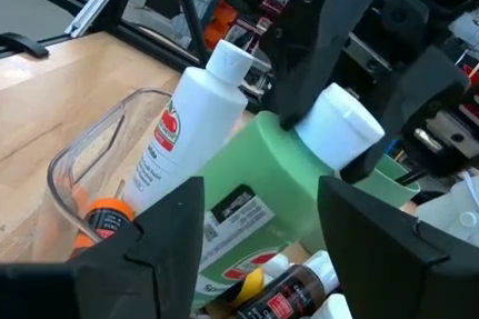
How far left/right must the TCP travel to sit in line with the green cup at (380, 186)? Round it. Don't use digits. fourteen centimetres to the right
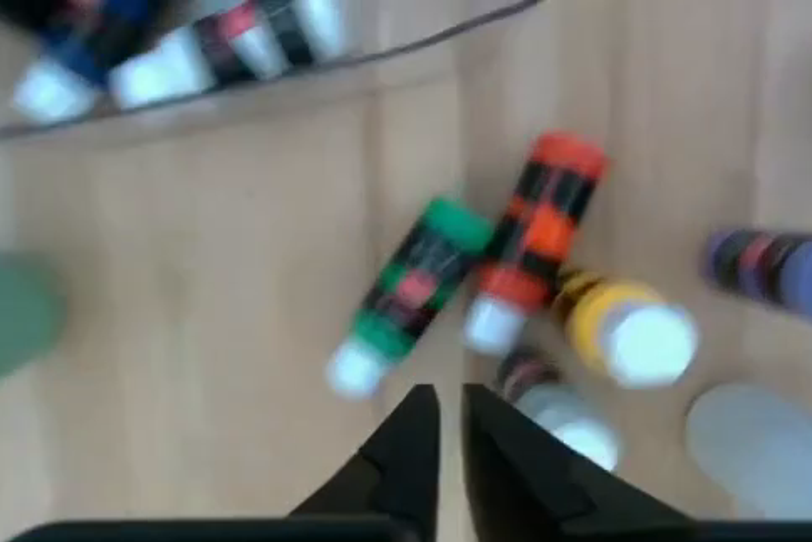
How far left/right must the TCP travel to sit in line with the orange-and-black paint bottle at (529, 249)? Round it. Don't use digits. five centimetres to the right
